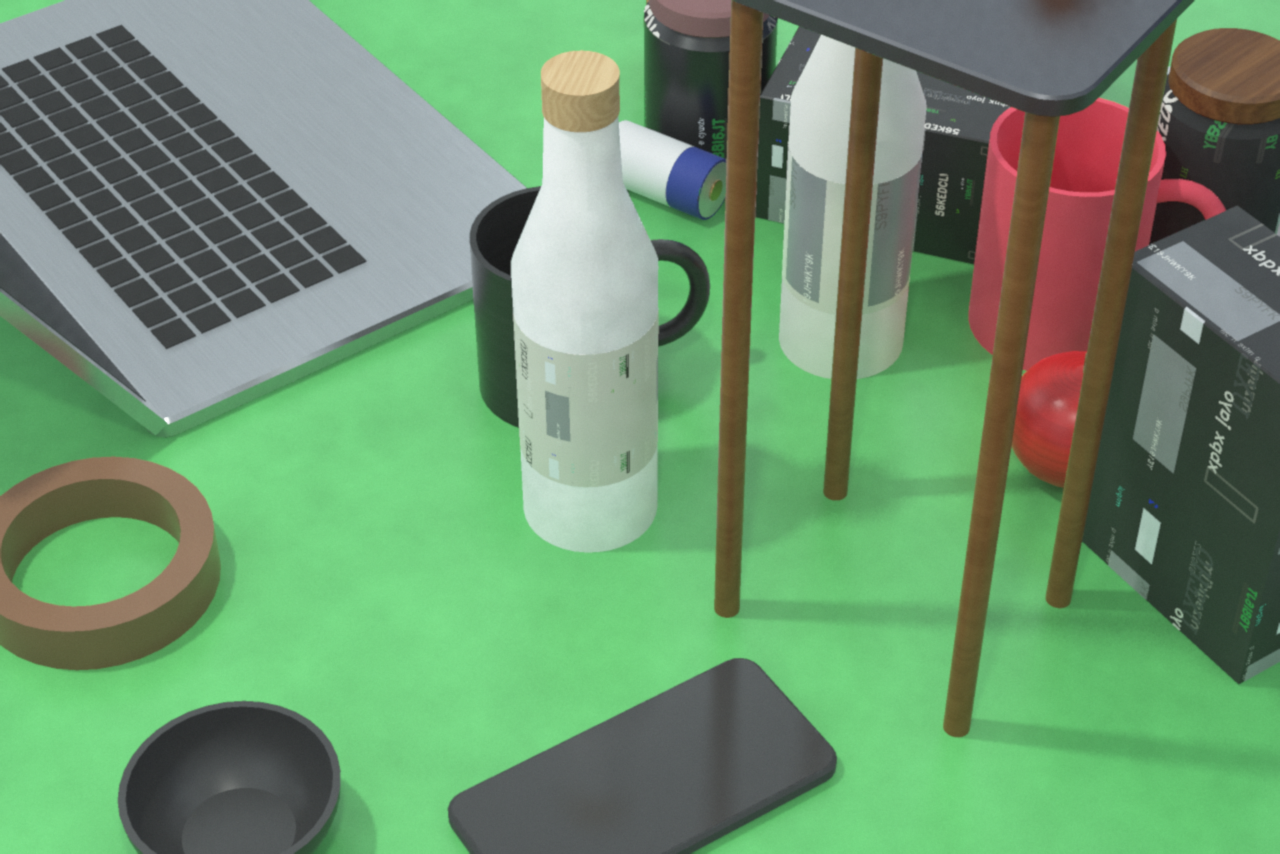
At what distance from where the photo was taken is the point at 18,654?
969 millimetres

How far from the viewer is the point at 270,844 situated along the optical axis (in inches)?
35.20

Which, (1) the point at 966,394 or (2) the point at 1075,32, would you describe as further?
(1) the point at 966,394

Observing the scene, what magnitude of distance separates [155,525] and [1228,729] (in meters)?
0.469

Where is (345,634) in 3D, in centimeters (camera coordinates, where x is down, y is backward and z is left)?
(8.8, -97.9, 12.5)

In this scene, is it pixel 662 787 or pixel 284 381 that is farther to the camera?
pixel 284 381

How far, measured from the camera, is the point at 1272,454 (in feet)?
2.889

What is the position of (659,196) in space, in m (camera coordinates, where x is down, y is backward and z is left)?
(-0.118, -1.182, -0.010)

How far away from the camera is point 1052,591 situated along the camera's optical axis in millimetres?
984

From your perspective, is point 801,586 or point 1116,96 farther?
point 1116,96

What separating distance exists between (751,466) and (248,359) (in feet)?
0.799

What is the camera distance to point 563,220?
907 millimetres

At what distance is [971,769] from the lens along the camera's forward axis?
0.925 meters

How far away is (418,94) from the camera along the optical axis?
1251mm

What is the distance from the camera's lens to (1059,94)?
2.361 feet

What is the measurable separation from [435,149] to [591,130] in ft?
1.137

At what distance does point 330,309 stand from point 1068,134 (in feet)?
1.191

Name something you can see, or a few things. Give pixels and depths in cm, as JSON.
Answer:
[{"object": "phone", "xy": [654, 774], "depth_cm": 91.3}, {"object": "bottle", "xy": [586, 324], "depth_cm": 92.5}]
